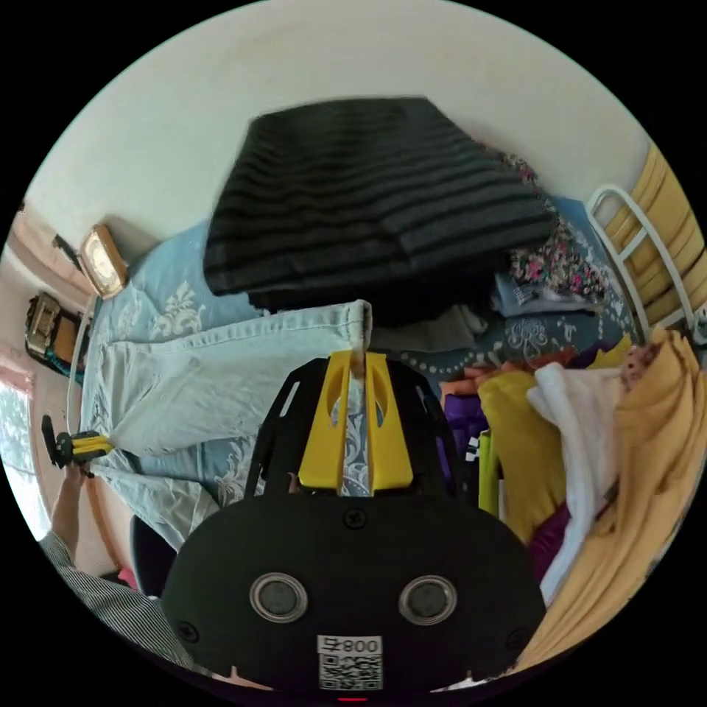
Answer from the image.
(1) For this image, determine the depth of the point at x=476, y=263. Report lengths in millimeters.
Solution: 181
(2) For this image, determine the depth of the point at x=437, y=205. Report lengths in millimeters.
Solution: 151
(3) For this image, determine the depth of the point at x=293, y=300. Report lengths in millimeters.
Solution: 205
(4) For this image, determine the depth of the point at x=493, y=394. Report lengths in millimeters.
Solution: 168
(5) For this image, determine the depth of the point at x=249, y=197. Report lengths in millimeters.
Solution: 137
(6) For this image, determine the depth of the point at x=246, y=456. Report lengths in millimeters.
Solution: 279
